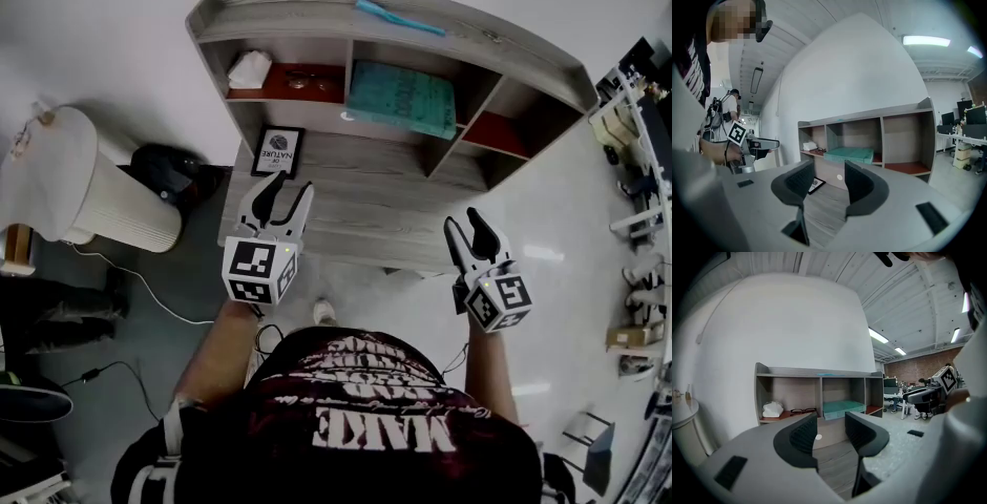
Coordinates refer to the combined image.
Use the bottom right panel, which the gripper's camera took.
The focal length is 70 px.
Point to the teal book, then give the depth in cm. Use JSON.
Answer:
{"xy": [841, 409], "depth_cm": 36.9}

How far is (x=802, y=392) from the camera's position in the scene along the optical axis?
0.444m

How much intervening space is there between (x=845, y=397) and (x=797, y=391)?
35.5 cm

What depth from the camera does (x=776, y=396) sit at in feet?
1.243

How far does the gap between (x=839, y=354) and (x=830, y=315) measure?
1.311 feet

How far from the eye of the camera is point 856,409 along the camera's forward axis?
377 mm

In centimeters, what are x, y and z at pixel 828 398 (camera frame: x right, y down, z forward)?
(-1.2, 15.4, 51.0)

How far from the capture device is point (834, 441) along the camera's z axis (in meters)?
0.493

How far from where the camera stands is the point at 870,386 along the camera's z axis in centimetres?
68.6

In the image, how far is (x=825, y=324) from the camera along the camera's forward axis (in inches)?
21.63

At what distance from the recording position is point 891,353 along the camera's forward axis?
3.495 m

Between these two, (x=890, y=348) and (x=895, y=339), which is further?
(x=890, y=348)

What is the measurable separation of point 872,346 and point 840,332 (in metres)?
0.429

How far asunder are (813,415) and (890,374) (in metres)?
6.058

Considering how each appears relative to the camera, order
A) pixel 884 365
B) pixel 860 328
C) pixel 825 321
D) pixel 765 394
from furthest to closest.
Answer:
pixel 884 365 > pixel 860 328 > pixel 825 321 > pixel 765 394

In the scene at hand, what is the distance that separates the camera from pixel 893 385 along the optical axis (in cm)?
201.2

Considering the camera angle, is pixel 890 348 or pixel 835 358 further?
pixel 890 348

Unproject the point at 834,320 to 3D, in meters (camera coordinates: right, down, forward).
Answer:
(0.034, -0.520, 0.587)
